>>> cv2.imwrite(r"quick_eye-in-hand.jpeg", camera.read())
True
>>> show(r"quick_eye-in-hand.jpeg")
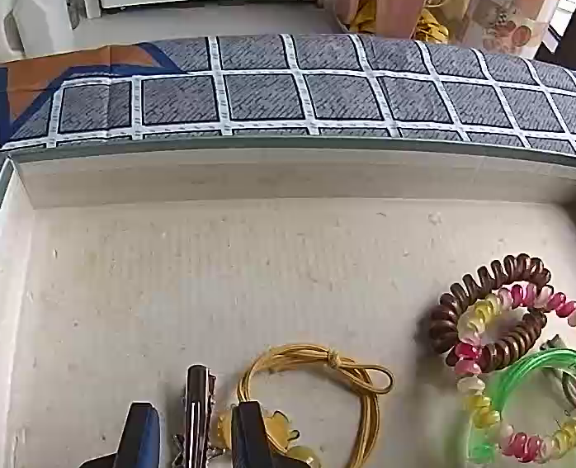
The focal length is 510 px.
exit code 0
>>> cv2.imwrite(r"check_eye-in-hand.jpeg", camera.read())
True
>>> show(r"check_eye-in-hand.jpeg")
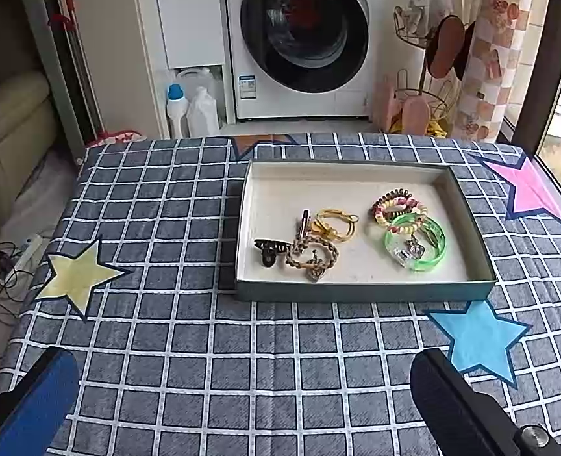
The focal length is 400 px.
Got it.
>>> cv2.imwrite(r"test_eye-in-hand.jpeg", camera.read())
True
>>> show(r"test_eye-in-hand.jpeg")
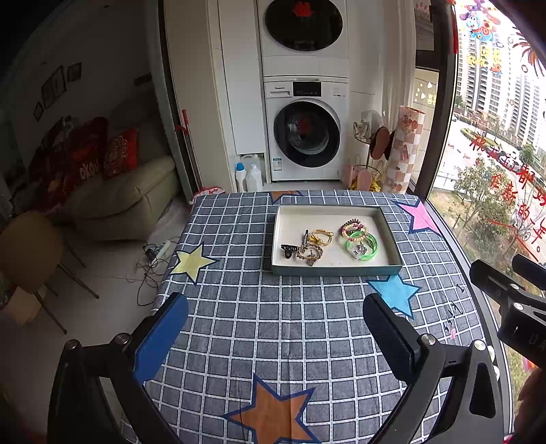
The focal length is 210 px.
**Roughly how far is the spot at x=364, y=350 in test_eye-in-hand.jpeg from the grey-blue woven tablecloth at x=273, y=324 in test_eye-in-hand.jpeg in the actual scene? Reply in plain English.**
The Euclidean distance from the spot at x=364, y=350 in test_eye-in-hand.jpeg to the grey-blue woven tablecloth at x=273, y=324 in test_eye-in-hand.jpeg measures 7.0 in.

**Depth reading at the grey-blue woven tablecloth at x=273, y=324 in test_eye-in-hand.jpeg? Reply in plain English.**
The grey-blue woven tablecloth at x=273, y=324 in test_eye-in-hand.jpeg sits 14.5 in from the camera.

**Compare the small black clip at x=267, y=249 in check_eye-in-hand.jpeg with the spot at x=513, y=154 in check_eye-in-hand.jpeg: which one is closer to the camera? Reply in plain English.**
The small black clip at x=267, y=249 in check_eye-in-hand.jpeg and the spot at x=513, y=154 in check_eye-in-hand.jpeg differ in depth, and the closer of them is the small black clip at x=267, y=249 in check_eye-in-hand.jpeg.

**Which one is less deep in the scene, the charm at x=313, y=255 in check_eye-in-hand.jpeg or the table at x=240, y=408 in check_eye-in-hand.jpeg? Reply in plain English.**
Comparing how far the charm at x=313, y=255 in check_eye-in-hand.jpeg and the table at x=240, y=408 in check_eye-in-hand.jpeg are from the camera, the nearer is the table.

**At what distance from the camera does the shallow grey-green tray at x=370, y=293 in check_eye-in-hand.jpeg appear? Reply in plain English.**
The shallow grey-green tray at x=370, y=293 in check_eye-in-hand.jpeg is at a depth of 16.1 in.

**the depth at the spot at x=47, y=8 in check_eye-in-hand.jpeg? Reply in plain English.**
Seen from the camera, the spot at x=47, y=8 in check_eye-in-hand.jpeg lies at a depth of 39.1 in.

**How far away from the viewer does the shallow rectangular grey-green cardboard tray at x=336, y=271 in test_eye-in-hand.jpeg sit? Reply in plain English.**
The range from the camera to the shallow rectangular grey-green cardboard tray at x=336, y=271 in test_eye-in-hand.jpeg is 16.5 in.

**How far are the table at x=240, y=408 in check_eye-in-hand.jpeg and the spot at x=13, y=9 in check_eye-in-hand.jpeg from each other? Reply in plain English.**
The vector from the table at x=240, y=408 in check_eye-in-hand.jpeg to the spot at x=13, y=9 in check_eye-in-hand.jpeg has a length of 63.0 in.

